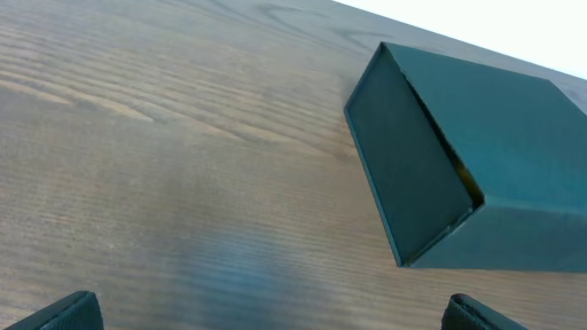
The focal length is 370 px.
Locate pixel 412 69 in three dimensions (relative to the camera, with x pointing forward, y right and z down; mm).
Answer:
(304, 93, -75)

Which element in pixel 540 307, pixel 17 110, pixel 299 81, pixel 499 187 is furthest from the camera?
pixel 299 81

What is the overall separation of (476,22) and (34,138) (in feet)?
2.13

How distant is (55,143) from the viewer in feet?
0.82

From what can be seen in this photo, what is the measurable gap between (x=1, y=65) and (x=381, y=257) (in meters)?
0.33

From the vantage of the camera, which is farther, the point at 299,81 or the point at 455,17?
the point at 455,17

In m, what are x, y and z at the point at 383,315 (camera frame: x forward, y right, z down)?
(0.250, 0.060, 0.101)

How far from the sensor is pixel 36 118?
25.8cm

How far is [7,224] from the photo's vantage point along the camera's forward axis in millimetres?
202

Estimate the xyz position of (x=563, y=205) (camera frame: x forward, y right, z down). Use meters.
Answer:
(0.245, 0.171, 0.026)

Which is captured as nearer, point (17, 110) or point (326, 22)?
point (17, 110)

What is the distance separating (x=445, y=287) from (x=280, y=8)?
394 millimetres

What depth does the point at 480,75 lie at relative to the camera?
1.116 ft

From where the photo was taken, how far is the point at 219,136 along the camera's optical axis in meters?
0.31

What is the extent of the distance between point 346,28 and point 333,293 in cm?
40.1

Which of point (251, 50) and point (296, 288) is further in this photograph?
point (251, 50)

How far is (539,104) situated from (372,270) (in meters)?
0.21

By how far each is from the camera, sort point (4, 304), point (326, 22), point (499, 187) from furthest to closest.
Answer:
1. point (326, 22)
2. point (499, 187)
3. point (4, 304)

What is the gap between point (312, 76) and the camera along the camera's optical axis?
419 mm

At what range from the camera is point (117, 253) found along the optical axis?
0.703ft

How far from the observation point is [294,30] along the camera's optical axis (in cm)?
47.7

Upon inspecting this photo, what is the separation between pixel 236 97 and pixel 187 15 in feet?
0.46

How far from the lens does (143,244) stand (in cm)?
22.4
